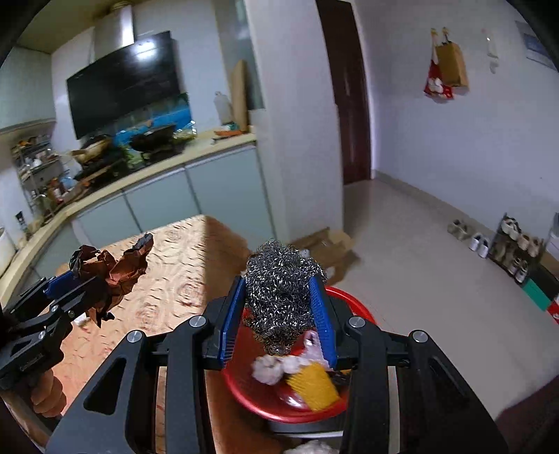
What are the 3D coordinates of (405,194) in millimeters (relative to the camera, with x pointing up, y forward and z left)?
(332, 1780, -1214)

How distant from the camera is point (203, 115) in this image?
1.319 metres

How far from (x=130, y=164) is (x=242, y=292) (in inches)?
58.33

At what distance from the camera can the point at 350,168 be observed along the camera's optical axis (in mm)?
2067

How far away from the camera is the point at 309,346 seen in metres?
0.324

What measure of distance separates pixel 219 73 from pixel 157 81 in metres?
0.444

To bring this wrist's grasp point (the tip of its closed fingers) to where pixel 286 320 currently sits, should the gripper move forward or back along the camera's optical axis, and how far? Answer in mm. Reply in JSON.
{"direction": "back", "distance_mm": 29}

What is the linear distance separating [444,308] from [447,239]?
621 millimetres

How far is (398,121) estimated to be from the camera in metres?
1.577

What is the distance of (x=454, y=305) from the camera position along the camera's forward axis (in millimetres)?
797

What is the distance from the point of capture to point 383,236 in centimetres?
136.8

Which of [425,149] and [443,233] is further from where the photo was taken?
[425,149]

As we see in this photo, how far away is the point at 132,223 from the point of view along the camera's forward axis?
970mm

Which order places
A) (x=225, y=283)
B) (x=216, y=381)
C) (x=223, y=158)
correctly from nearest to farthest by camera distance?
(x=216, y=381) < (x=225, y=283) < (x=223, y=158)

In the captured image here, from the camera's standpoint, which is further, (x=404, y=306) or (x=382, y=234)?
(x=382, y=234)

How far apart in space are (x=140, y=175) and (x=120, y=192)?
0.152 m

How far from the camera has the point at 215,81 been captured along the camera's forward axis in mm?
1220

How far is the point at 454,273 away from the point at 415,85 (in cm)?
146.7

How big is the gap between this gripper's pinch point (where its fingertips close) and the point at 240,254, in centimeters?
56.4

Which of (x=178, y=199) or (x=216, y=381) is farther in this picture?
(x=178, y=199)

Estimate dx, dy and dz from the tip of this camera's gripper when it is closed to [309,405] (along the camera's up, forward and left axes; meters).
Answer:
(-0.234, 0.117, -0.047)

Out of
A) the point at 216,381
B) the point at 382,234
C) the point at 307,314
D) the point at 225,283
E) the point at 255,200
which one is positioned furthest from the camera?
the point at 382,234

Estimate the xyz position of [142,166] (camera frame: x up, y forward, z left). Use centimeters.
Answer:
(34.6, 97.4, 74.8)

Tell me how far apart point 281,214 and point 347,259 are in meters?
0.511

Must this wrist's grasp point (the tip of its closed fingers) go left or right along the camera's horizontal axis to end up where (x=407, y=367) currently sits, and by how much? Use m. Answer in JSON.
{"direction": "right", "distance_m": 0.046}

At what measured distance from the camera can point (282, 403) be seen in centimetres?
25.8

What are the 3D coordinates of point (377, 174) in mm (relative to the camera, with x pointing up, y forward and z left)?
(613, 2151, -1095)
